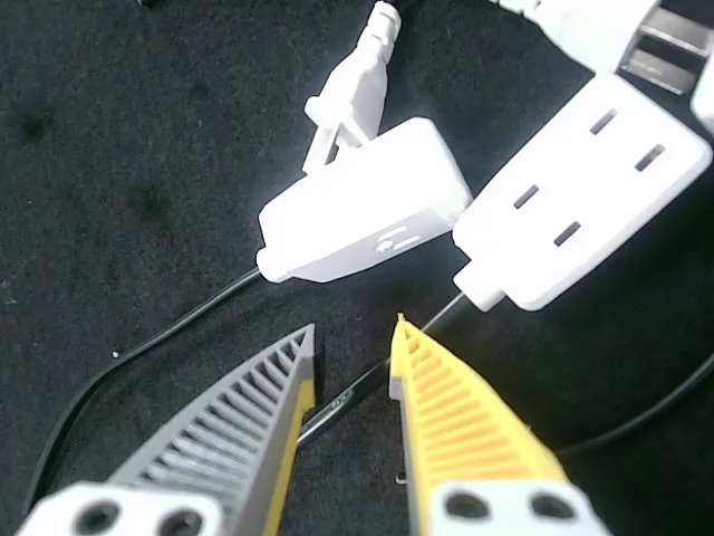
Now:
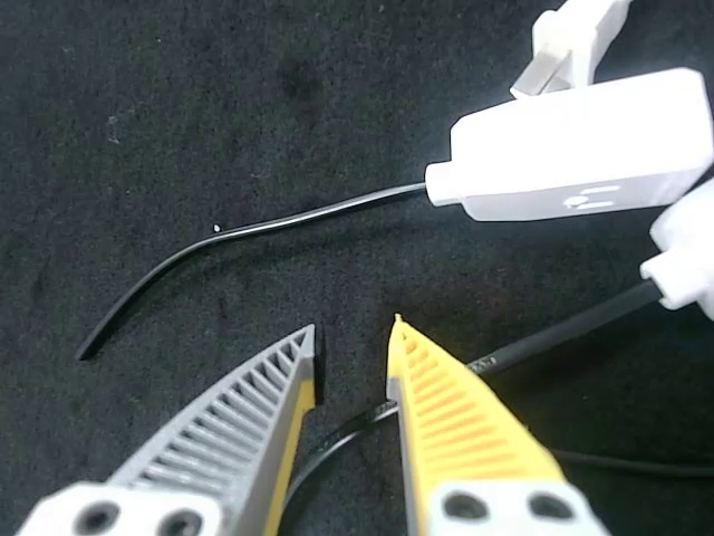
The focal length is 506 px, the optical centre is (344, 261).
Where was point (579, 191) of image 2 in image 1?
[377, 239]
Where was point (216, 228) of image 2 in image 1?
[115, 354]
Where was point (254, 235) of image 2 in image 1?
[150, 349]
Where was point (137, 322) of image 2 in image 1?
[71, 461]
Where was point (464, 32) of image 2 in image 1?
[271, 123]
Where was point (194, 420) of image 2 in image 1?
on the gripper
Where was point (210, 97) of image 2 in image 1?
[82, 239]
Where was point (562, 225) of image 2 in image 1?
[395, 263]
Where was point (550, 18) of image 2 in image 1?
[317, 100]
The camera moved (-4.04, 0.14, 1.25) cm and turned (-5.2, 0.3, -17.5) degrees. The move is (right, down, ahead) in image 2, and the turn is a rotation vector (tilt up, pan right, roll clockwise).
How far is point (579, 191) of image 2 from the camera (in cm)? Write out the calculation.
Match in image 1: (377, 239)
Lens distortion: small
Corrected for the turn = (377, 239) rotated by (5.2, -0.3, 17.5) degrees = (387, 204)
Disparity in x = 387 − 579 = -192 px
Pixels from centre = 387 − 344 = 43 px
Depth = (focal length × move right − pixels from centre × move ahead) / disparity = (506 × (-4.04) − 43 × 1.25) / (-192) = (-2044.24 − 53.75) / (-192) = -2097.99 / (-192) = 10.9 cm
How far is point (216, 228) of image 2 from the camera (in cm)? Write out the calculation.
Match in image 1: (115, 354)
Lens distortion: small
Corrected for the turn = (115, 354) rotated by (5.2, -0.3, 17.5) degrees = (103, 235)
Disparity in x = 103 − 216 = -113 px
Pixels from centre = 103 − 344 = -241 px
Depth = (focal length × move right − pixels from centre × move ahead) / disparity = (506 × (-4.04) − (-241) × 1.25) / (-113) = (-2044.24 − (-301.25)) / (-113) = -1742.99 / (-113) = 15.4 cm
